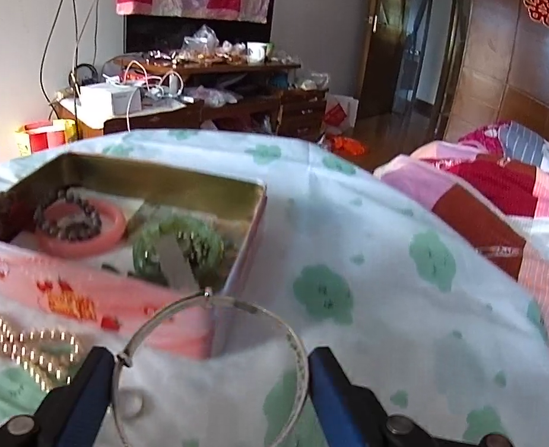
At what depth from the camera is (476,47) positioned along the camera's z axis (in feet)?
7.777

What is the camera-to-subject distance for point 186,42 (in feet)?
4.926

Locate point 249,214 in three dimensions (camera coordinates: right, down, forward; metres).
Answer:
(-0.021, -0.008, 0.312)

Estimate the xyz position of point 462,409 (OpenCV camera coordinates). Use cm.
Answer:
(12.1, 10.7, 18.1)

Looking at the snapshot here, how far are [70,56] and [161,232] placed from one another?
1.461m

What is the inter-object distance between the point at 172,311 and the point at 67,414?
0.065 meters

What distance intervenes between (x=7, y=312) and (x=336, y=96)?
2.808 m

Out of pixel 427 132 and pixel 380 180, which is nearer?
pixel 380 180

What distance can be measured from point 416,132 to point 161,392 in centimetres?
381.6

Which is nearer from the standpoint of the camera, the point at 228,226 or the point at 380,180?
the point at 228,226

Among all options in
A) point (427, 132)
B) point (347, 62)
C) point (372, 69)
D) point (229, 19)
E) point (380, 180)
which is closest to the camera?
point (380, 180)

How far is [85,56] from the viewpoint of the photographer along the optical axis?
1.319 meters

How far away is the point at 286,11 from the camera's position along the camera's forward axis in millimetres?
2058

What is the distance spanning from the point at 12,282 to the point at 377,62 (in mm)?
3540

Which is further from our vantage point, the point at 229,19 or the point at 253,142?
the point at 229,19

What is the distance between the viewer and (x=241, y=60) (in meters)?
1.494

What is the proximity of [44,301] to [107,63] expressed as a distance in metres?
1.571

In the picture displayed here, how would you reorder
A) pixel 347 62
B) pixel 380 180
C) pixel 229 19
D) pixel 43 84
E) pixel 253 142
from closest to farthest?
pixel 380 180
pixel 253 142
pixel 43 84
pixel 229 19
pixel 347 62

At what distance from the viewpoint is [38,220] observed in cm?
24.7

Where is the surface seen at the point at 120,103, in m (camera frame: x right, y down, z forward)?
(-0.502, -0.418, 1.102)

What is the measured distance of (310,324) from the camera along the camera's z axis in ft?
0.756

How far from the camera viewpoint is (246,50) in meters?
1.573

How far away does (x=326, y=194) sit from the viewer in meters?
0.383
